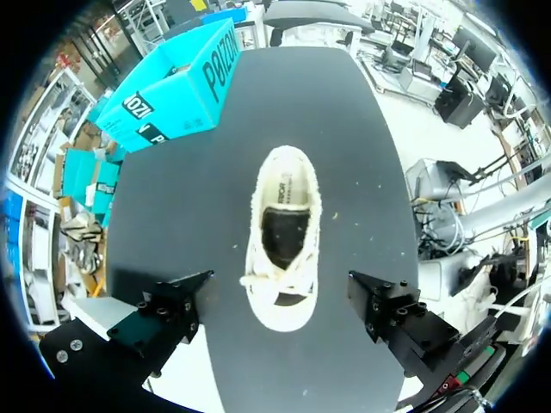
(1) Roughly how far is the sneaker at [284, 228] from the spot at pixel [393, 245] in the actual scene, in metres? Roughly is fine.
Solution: 0.20 metres
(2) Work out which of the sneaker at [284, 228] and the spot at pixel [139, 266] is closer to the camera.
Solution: the sneaker at [284, 228]
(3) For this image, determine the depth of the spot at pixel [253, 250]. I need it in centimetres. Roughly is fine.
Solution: 20 centimetres
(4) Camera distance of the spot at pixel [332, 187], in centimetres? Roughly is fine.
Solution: 29 centimetres
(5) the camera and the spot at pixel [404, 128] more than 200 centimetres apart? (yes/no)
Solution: no
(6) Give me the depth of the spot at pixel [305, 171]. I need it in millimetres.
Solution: 266 millimetres
